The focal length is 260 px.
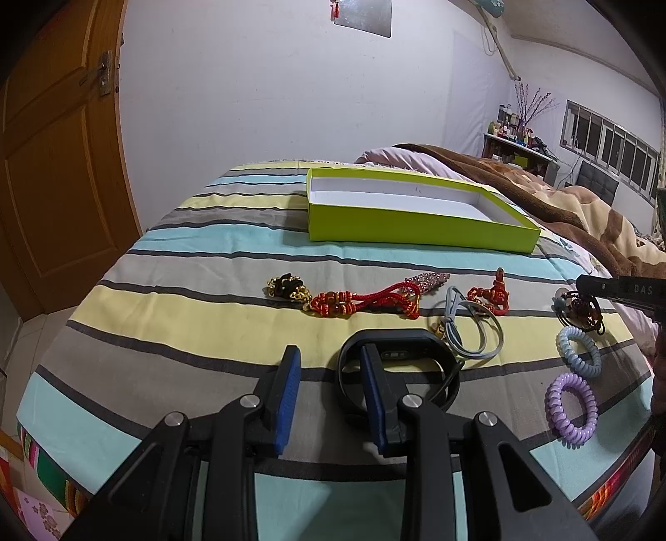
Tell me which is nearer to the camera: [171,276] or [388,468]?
[388,468]

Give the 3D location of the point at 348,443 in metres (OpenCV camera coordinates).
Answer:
(0.008, 0.067, 0.094)

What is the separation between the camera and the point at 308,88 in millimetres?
1023

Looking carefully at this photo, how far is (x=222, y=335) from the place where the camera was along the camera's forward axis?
0.14m

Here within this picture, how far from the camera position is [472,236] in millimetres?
227

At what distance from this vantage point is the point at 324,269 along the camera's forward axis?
0.632 ft

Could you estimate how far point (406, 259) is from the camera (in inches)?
8.33

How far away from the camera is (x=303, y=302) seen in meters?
0.17

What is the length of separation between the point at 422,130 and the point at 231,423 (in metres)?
1.95

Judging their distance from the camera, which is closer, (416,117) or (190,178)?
(190,178)

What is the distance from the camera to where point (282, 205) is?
28.8cm

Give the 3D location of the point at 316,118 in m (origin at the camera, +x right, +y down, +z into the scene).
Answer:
(-0.067, -0.889, 1.153)

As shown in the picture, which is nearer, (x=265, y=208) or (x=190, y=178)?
(x=265, y=208)

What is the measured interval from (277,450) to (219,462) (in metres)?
0.02

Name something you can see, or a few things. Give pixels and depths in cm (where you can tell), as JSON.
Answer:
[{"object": "black wristband", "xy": [399, 366]}, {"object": "black-and-gold trinket", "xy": [287, 287], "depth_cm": 16.3}, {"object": "lime-green box", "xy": [416, 216], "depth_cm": 21.1}, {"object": "wooden door", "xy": [54, 166]}, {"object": "pink sparkly clip", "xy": [428, 278], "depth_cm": 18.8}, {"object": "blue coil tie", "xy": [578, 351]}]

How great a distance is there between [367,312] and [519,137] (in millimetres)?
2827

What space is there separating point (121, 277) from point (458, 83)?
2291 mm

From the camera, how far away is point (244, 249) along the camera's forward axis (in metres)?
0.21
